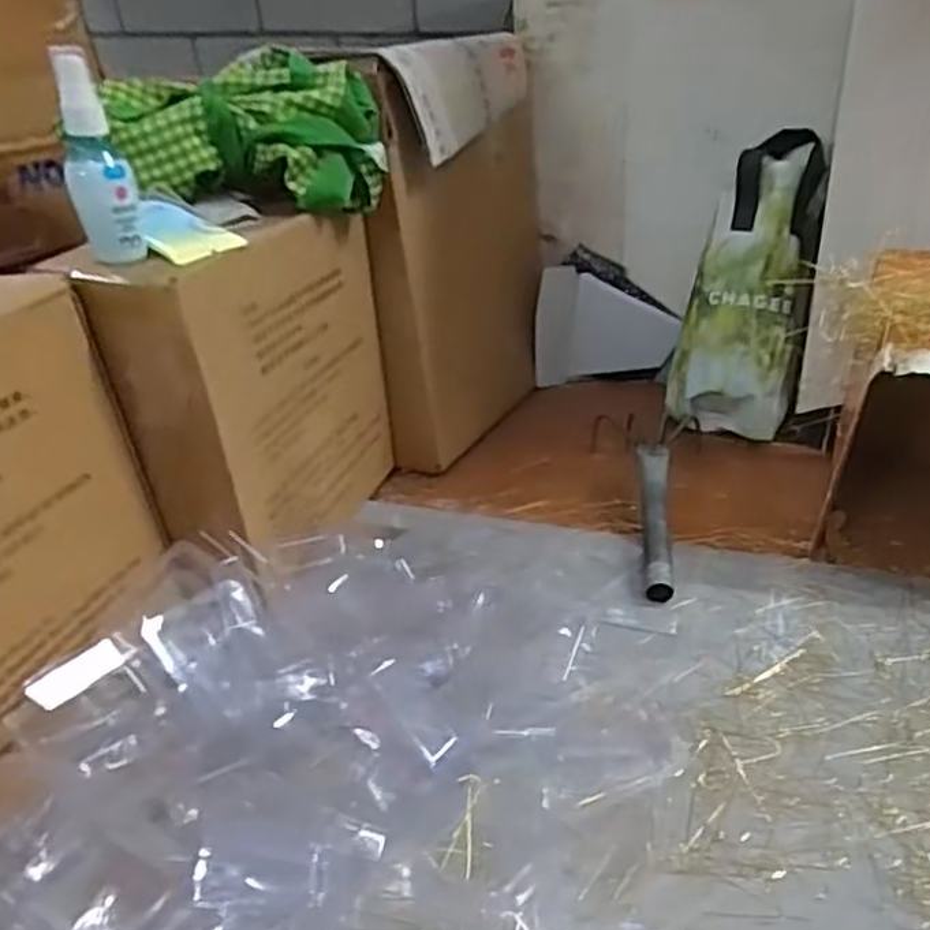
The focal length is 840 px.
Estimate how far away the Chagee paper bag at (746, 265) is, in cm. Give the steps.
Endpoints: (779, 131), (724, 434)
True size ≈ 33.6 cm
Size in pixels = √((779 - 724)² + (434 - 131)²) = 308 px
Distance = focal length × true size / size in pixels = 840 × 33.6 / 308 = 91.6 cm
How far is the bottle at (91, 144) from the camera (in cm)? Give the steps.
Endpoints: (55, 46), (127, 264)
True size ≈ 14.5 cm
Size in pixels = √((127 - 55)² + (264 - 46)²) = 230 px
Distance = focal length × true size / size in pixels = 840 × 14.5 / 230 = 53.0 cm
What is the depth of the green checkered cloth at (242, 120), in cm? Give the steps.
Endpoints: (108, 126), (381, 126)
True size ≈ 21.2 cm
Size in pixels = 381 - 108 = 273 px
Distance = focal length × true size / size in pixels = 840 × 21.2 / 273 = 65.2 cm
